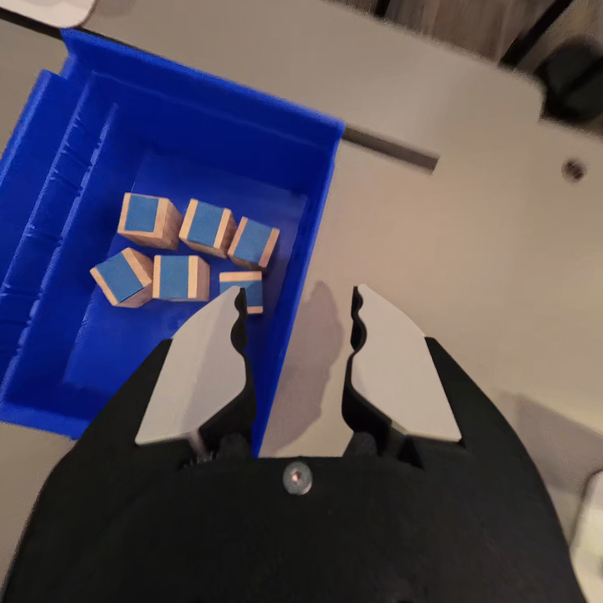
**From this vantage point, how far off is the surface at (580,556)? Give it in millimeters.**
About 310 mm from the camera.

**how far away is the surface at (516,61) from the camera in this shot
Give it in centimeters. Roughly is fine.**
Roughly 52 cm from the viewpoint.

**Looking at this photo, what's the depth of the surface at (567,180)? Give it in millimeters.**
The depth is 369 mm.

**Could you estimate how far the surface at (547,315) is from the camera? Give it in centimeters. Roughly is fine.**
It's about 34 cm away.

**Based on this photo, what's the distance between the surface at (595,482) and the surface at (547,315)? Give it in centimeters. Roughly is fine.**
It comes to 22 cm.

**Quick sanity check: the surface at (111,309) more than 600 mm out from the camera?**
No

